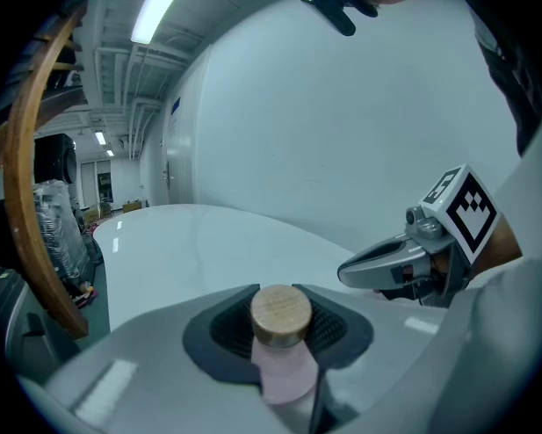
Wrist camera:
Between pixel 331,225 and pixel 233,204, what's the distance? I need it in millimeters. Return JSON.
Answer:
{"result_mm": 474}
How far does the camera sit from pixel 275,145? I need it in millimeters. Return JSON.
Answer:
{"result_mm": 461}
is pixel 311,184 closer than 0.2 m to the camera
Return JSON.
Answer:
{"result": false}
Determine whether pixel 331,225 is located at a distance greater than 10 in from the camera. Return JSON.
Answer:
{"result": true}
